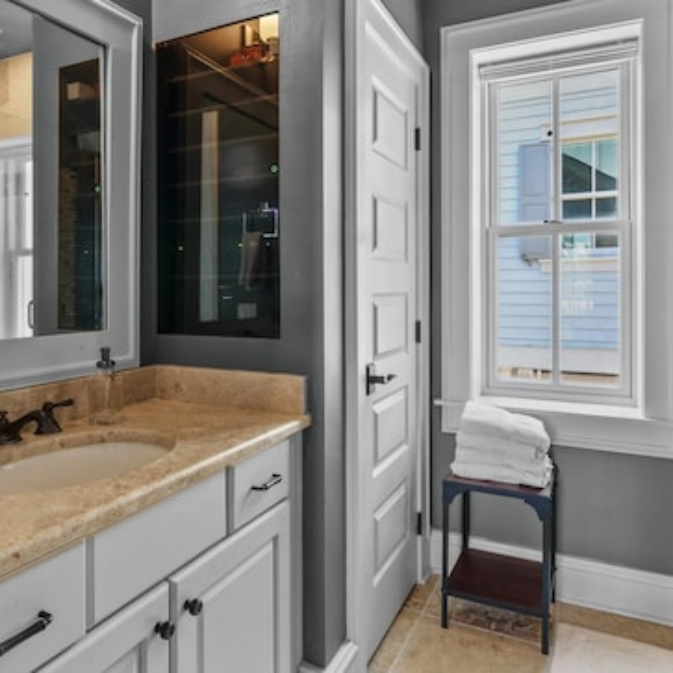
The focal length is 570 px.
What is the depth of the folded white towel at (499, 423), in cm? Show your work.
Edges: (459, 418), (551, 439)
Actual size ≈ 35.7 cm
Apparent size = sqrt((551 - 459)^2 + (439 - 418)^2) = 94 px
Distance from the camera = focal length * actual size / apparent size = 570 * 35.7 / 94 = 216.5 cm
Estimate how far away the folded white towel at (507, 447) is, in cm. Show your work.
Edges: (455, 441), (548, 456)
Actual size ≈ 35.6 cm
Apparent size = sqrt((548 - 455)^2 + (456 - 441)^2) = 94 px
Distance from the camera = focal length * actual size / apparent size = 570 * 35.6 / 94 = 215.9 cm
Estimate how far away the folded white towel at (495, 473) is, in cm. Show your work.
Edges: (452, 474), (553, 475)
Actual size ≈ 37.6 cm
Apparent size = sqrt((553 - 452)^2 + (475 - 474)^2) = 101 px
Distance from the camera = focal length * actual size / apparent size = 570 * 37.6 / 101 = 212.2 cm
